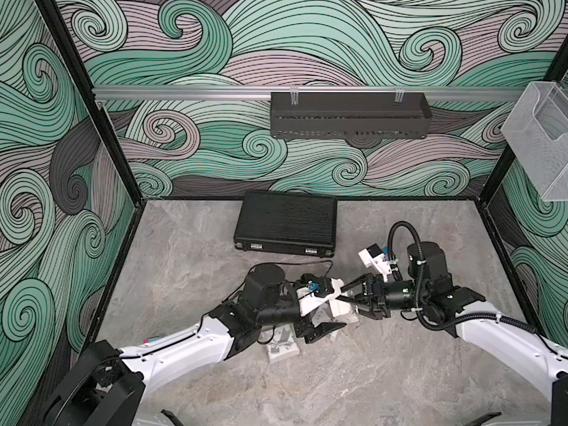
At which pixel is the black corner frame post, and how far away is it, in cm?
(134, 195), 123.7 cm
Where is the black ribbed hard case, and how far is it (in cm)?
(316, 215), 115.0 cm
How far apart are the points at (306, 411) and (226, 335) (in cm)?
35.0
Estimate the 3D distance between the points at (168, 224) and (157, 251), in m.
0.104
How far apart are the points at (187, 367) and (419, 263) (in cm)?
42.2
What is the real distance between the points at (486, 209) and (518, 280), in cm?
28.6
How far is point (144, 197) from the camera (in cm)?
127.1
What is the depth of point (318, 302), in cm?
67.6
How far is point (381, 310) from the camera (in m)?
0.721
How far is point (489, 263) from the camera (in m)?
1.073
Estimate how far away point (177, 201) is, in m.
1.242
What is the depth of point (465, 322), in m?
0.579
